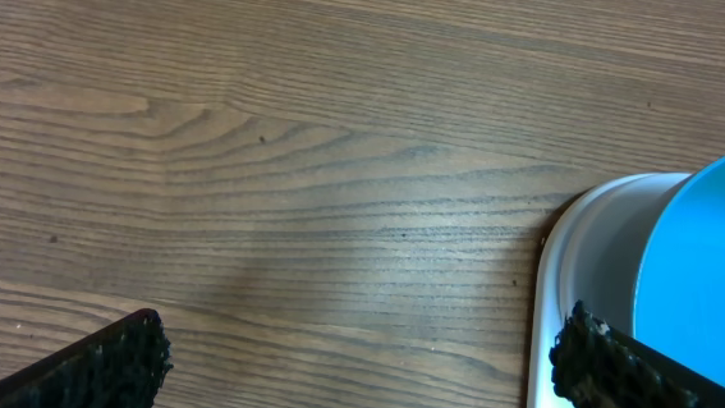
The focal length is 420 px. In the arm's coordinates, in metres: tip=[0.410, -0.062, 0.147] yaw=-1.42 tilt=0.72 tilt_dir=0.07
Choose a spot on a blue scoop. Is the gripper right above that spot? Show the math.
Blue scoop: at (706, 297)
Going straight down, the gripper lands at: (349, 313)
Error right in the picture ≈ 0.183 m
Error up in the picture ≈ 0.011 m
Picture right, in the arm's axes = (cos(yaw), sin(yaw)) = (cos(-1.42), sin(-1.42)) = (0.150, -0.989)
Picture up, in the arm's axes = (-sin(yaw), cos(yaw)) = (0.989, 0.150)
Move = error right × picture right + error up × picture up = 0.183 × (0.150, -0.989) + 0.011 × (0.989, 0.150) = (0.038, -0.179) m
Target = tip + move = (0.410, -0.062) + (0.038, -0.179) = (0.448, -0.241) m
Length of the move = √(0.038² + (-0.179)²) = 0.183 m
Lined up (within 0.02 m)? 0.183 ≥ 0.02, so no
